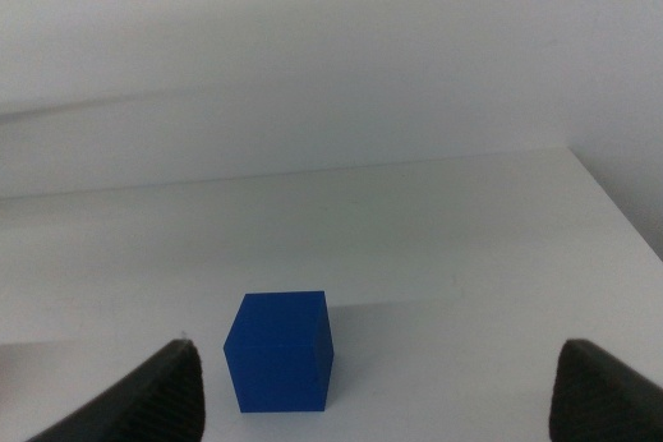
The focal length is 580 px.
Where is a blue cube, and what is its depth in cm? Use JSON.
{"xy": [277, 349], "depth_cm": 30.6}
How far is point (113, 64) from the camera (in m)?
0.59
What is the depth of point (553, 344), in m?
0.36
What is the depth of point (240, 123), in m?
0.62
